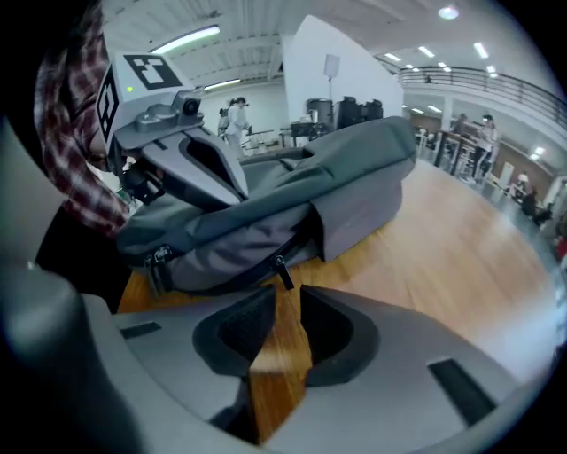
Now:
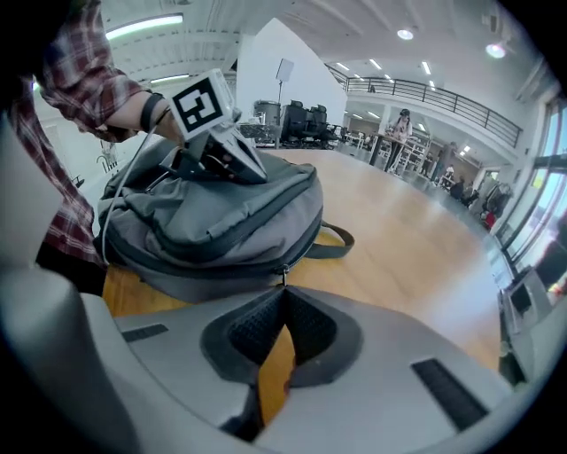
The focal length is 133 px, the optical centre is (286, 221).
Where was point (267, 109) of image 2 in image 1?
[319, 107]
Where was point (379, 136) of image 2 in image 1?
[443, 133]
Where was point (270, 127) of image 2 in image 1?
[323, 124]
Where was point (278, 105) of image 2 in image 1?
[330, 102]
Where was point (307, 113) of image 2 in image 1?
[362, 108]
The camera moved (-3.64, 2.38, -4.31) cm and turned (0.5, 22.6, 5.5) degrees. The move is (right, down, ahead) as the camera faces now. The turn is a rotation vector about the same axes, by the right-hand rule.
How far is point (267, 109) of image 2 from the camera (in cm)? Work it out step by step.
In image 1: (319, 107)
Lens distortion: too large to triangulate
Depth ≈ 243.3 cm
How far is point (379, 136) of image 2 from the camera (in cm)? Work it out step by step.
In image 1: (443, 133)
Lens distortion: too large to triangulate
Depth ≈ 196.4 cm
